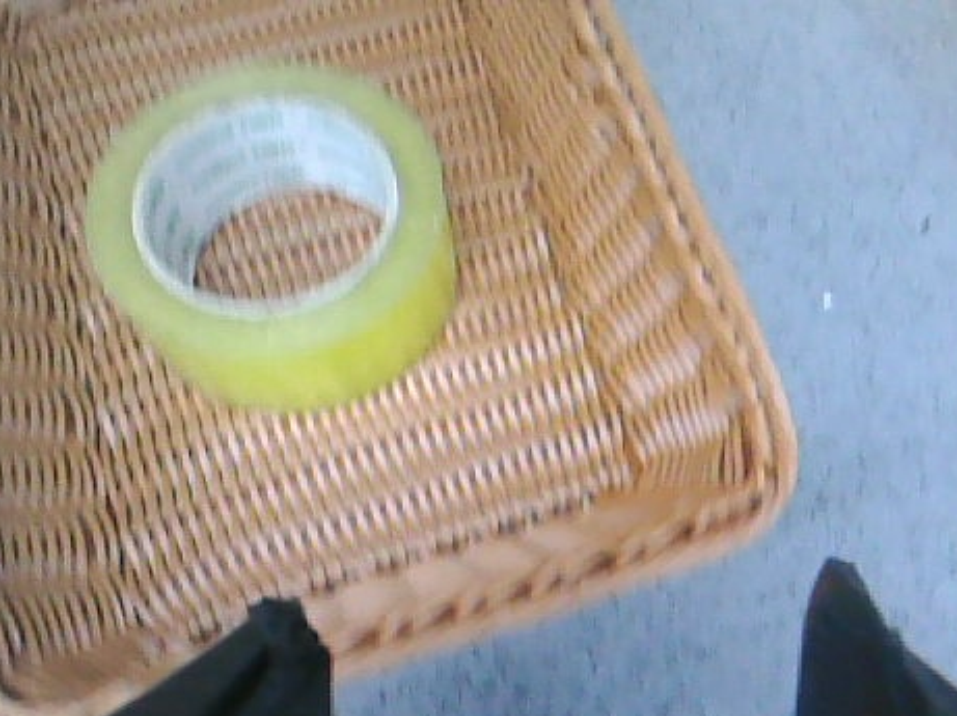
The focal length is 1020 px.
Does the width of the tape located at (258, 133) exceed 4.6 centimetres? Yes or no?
yes
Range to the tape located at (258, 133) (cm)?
34.1 centimetres
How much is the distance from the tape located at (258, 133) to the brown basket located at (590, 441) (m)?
0.151 metres
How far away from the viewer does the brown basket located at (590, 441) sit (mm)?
346 millimetres
